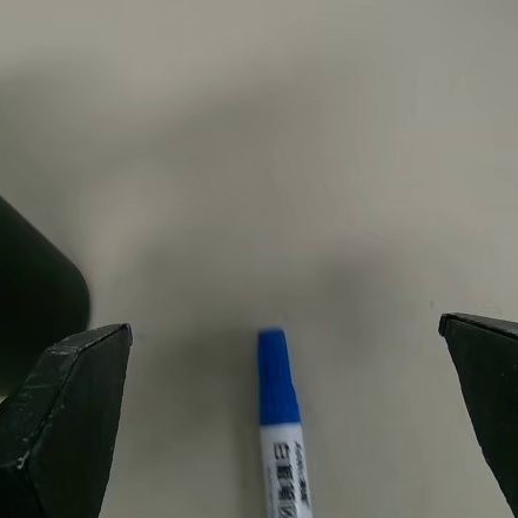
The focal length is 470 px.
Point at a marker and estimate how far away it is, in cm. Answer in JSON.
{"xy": [283, 455], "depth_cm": 14.6}
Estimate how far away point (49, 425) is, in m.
0.062
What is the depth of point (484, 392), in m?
0.087
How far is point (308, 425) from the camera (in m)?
0.166
